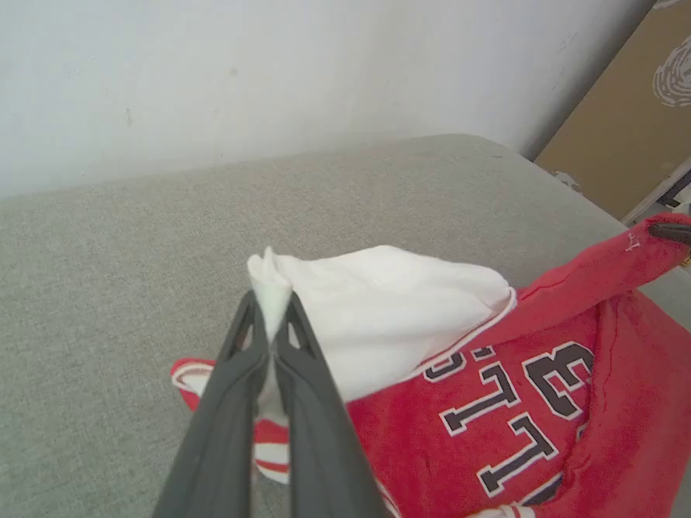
<question>Where along the depth axis is the brown board at [665, 84], counting from the camera?</question>
<answer>Approx. 32.1 in.</answer>
<question>Estimate depth: the surface at [4, 467].</question>
<answer>Approx. 5.7 in.</answer>
<question>What distance is the white wall at [99, 68] from the camera at?</question>
<answer>Approx. 13.6 in.</answer>
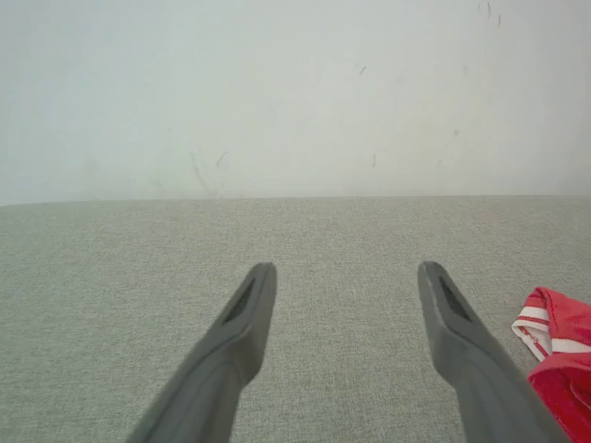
<question>Where along the depth axis is the surface at [527, 75], counting from the camera?</question>
<answer>Approx. 19.1 in.</answer>
<question>Estimate depth: the surface at [112, 26].</question>
<answer>Approx. 19.2 in.</answer>
<question>What distance is the surface at [530, 108] from the camera at?</question>
<answer>Approx. 20.1 in.</answer>
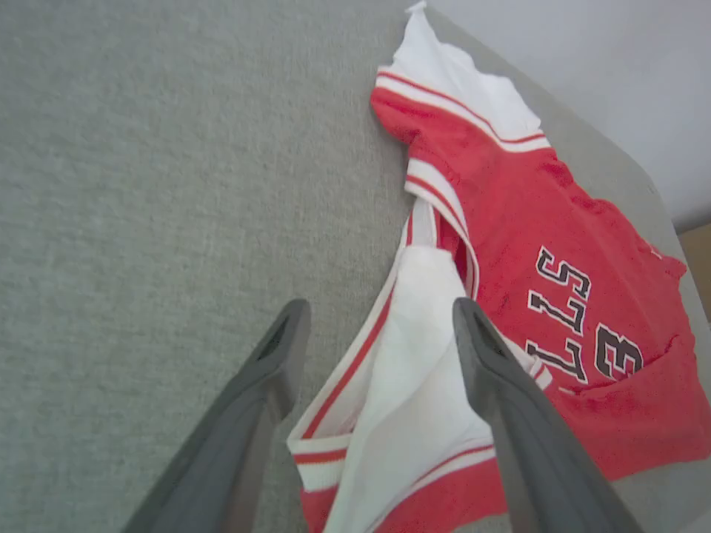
<question>Where along the depth axis is the surface at [264, 209], counting from the camera?</question>
<answer>Approx. 6.3 in.</answer>
<question>Estimate depth: the surface at [15, 140].</question>
<answer>Approx. 5.1 in.</answer>
<question>What distance is the surface at [78, 67] from the camera at?</question>
<answer>Approx. 5.7 in.</answer>
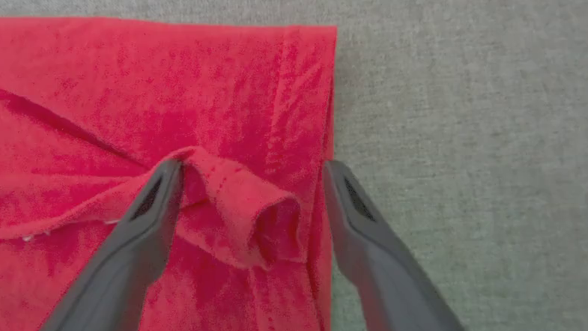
<question>Where along the depth axis is the surface at [201, 106], counting from the camera?</question>
<answer>Approx. 4.5 in.</answer>
<question>Estimate depth: the surface at [143, 69].</question>
<answer>Approx. 4.6 in.</answer>
<question>What distance is the surface at [568, 78] from the camera at?</question>
<answer>Approx. 5.2 in.</answer>
